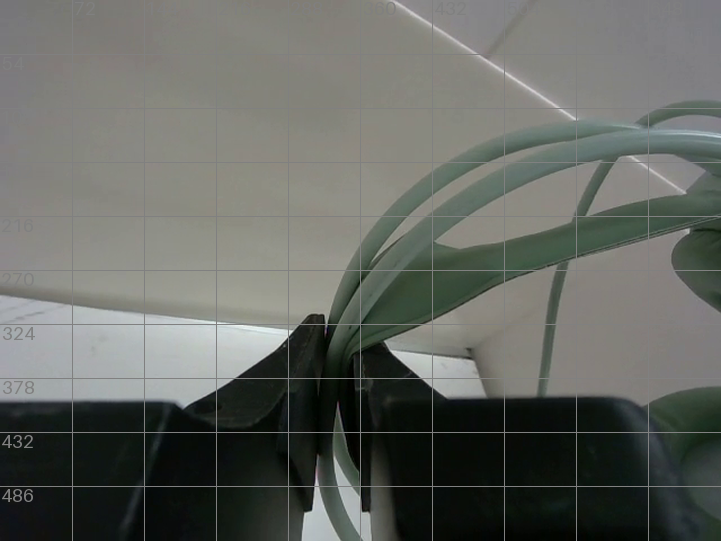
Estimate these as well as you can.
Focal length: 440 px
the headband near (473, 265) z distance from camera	4.5 in
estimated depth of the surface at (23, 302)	23.1 in
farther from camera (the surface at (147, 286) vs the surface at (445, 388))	the surface at (445, 388)
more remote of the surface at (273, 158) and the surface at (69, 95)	the surface at (273, 158)
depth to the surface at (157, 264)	23.7 in
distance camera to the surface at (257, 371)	3.8 in
